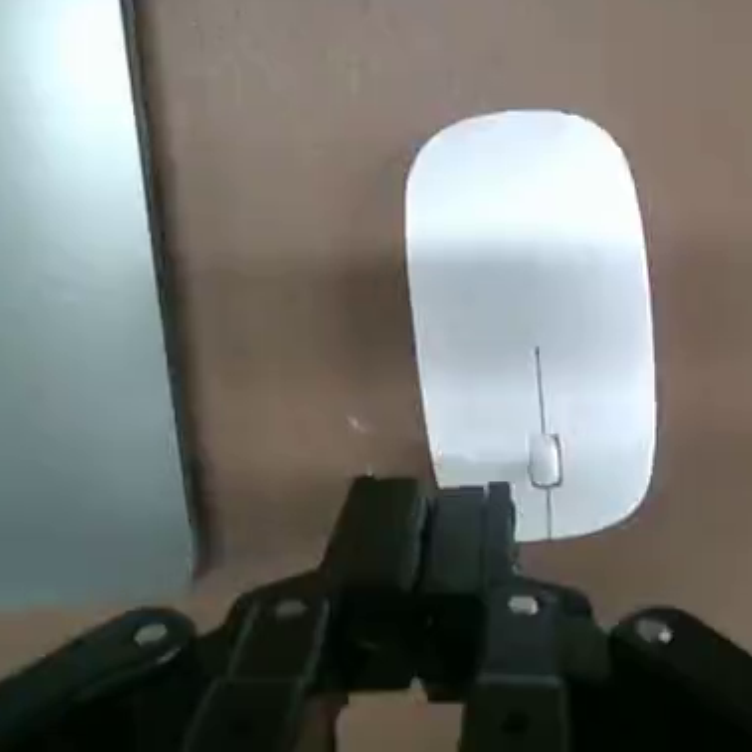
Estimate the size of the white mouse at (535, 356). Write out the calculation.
Actual size ≈ 11.1 cm
Endpoints: (511, 111), (554, 537)
Size in pixels = √((554 − 511)² + (537 − 111)²) = 428 px
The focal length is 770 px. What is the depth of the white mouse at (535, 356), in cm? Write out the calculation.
Depth = focal length × actual size ÷ size in pixels = 770 × 11.1 ÷ 428 = 20.0 cm
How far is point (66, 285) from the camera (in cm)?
19.1
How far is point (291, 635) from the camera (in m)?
0.095
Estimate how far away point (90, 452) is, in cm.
19.7
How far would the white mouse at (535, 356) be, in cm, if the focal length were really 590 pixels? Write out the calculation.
Depth = focal length × actual size ÷ size in pixels = 590 × 11.1 ÷ 428 = 15.3 cm
